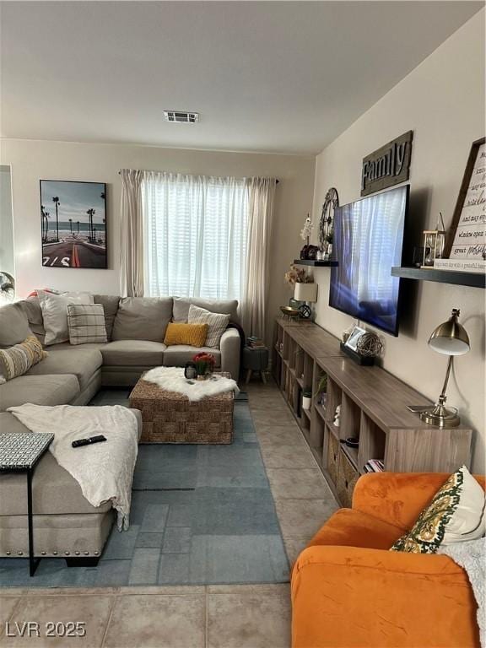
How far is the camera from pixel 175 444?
3365mm

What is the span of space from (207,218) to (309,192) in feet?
3.94

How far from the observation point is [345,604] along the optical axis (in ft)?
4.14

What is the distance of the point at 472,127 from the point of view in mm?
2078

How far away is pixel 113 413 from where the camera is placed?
8.95 feet

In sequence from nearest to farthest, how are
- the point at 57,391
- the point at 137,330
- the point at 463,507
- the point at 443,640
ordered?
the point at 443,640
the point at 463,507
the point at 57,391
the point at 137,330

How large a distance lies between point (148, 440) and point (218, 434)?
1.69 feet

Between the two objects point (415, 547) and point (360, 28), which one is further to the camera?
point (360, 28)

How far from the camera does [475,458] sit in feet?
6.56

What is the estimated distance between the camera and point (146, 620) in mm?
1775

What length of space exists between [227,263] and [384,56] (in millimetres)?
3004

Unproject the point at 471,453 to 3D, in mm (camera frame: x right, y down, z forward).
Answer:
(1000, 567, 2023)

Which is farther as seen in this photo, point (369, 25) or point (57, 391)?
point (57, 391)

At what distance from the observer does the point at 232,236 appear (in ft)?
17.1

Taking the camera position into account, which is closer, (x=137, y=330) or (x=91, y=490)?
(x=91, y=490)

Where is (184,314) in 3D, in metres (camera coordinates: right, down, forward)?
(-0.63, -0.10, 4.95)

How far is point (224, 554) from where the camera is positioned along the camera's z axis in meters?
2.17

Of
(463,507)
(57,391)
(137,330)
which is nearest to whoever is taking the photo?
(463,507)

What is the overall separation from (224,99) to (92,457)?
258 cm

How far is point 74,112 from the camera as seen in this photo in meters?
3.82

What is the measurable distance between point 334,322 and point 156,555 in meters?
2.59

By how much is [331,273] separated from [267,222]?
1395 millimetres

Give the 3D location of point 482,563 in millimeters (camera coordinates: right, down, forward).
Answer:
(617, 617, 1191)
